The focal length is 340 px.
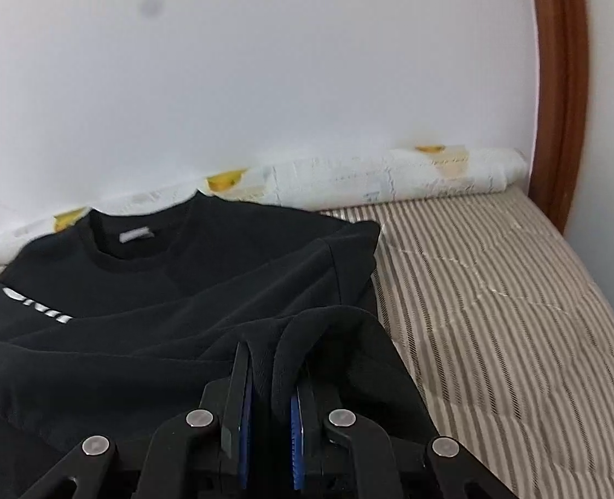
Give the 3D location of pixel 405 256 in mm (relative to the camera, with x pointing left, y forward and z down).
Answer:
(-87, 288, 6)

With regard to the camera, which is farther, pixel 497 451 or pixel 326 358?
pixel 497 451

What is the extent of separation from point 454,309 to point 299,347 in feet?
0.543

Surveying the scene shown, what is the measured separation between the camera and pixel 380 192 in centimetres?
34.8

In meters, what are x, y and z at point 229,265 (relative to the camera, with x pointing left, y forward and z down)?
(0.069, 0.296, 0.014)

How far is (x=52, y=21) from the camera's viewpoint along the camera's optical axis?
0.836 ft

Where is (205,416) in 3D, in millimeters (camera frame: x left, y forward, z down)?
(24, 74, 41)

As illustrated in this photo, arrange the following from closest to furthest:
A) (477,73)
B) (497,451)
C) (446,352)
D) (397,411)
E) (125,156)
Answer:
1. (397,411)
2. (497,451)
3. (446,352)
4. (477,73)
5. (125,156)

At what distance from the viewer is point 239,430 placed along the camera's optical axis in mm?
72

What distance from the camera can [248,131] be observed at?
0.376m

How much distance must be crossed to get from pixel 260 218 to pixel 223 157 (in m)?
0.122

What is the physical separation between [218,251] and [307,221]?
0.089 m

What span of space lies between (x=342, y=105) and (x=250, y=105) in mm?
104

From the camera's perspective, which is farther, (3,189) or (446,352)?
(3,189)

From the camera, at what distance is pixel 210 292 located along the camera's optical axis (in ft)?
0.883

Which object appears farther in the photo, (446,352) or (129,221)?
(129,221)

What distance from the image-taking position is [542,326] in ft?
0.672

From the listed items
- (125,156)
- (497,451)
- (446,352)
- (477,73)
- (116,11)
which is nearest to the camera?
(497,451)

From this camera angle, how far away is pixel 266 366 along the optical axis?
11.0cm

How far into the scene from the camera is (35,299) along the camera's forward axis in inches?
11.49

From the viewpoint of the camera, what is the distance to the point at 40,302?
0.943ft

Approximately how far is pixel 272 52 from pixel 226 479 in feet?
1.228

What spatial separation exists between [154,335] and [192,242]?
0.111 meters
